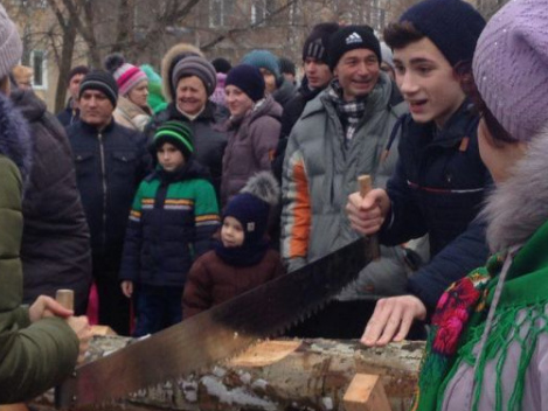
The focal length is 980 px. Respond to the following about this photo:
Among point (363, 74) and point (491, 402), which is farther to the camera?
point (363, 74)

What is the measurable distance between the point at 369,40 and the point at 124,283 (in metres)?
2.26

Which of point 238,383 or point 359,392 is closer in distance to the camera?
point 359,392

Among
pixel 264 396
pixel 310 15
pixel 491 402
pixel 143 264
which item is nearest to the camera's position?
pixel 491 402

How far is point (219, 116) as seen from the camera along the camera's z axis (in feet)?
29.2

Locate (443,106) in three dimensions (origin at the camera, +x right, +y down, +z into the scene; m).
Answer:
(0.60, -0.35, 3.50)

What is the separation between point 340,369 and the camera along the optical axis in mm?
3053

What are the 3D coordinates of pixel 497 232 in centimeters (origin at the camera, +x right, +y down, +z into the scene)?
(36, 4, 162)

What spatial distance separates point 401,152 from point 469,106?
309 millimetres

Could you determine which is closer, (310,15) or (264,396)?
(264,396)

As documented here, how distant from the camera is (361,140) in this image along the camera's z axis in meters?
4.73

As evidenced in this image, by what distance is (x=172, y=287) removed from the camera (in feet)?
19.5

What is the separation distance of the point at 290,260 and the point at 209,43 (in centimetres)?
1154

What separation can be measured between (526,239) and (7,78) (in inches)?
83.9

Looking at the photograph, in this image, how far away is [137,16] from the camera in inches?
602

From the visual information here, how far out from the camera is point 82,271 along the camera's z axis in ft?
14.3

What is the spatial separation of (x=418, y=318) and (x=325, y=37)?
13.1ft

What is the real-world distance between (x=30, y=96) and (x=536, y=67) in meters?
2.96

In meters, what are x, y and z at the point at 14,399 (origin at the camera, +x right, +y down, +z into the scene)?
(-0.71, 0.54, 2.66)

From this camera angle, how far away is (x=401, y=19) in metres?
3.60

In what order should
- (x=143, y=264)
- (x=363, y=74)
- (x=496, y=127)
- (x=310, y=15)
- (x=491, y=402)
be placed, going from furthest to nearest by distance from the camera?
(x=310, y=15)
(x=143, y=264)
(x=363, y=74)
(x=496, y=127)
(x=491, y=402)

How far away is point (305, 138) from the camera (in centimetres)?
493

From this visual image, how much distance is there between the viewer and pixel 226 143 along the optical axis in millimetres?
7004
